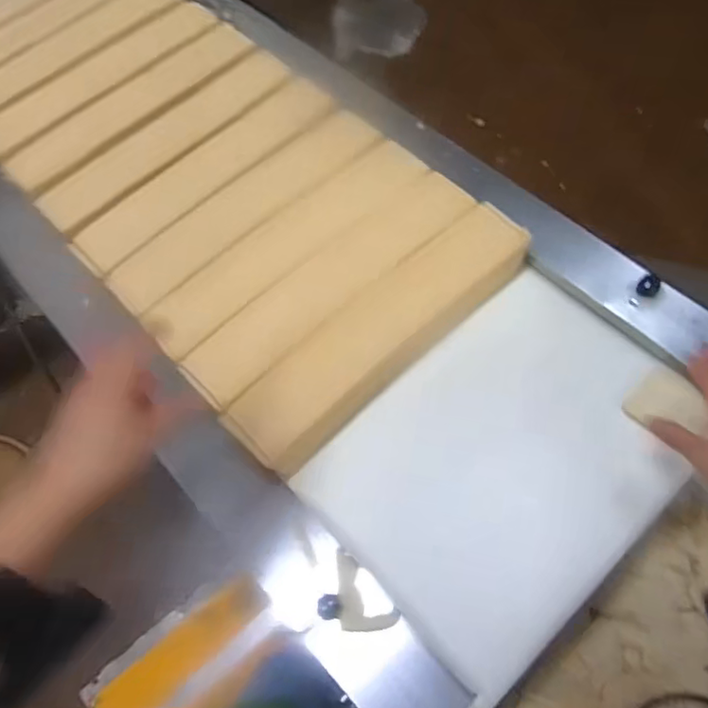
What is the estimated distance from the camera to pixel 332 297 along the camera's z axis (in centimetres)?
65.7

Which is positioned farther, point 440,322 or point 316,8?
point 316,8

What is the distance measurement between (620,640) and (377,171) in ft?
2.58

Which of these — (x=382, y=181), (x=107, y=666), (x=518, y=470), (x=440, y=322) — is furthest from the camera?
(x=107, y=666)

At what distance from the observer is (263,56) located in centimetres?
84.1

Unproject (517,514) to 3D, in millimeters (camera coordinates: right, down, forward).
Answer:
(158, 153, 566)

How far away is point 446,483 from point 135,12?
84.6 cm

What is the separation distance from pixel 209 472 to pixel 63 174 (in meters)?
0.45

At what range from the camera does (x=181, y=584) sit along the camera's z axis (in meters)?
1.35

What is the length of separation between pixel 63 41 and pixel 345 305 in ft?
2.18

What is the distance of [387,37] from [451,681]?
213.3 centimetres

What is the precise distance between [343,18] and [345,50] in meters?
0.10

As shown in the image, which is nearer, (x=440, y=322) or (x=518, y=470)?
(x=518, y=470)

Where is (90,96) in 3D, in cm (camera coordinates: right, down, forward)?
(-37.5, -37.0, 85.6)

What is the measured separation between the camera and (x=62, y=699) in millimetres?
1229

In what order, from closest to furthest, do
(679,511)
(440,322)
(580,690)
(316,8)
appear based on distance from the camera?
(440,322), (580,690), (679,511), (316,8)

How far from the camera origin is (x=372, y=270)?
663 mm

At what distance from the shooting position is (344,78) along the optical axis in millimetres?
837

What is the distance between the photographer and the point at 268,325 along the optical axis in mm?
649

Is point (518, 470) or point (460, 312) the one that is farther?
point (460, 312)

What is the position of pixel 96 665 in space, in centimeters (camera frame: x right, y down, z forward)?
(-54.3, 65.9, 129.1)

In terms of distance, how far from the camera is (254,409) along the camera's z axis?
60.6cm

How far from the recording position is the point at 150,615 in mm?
1330
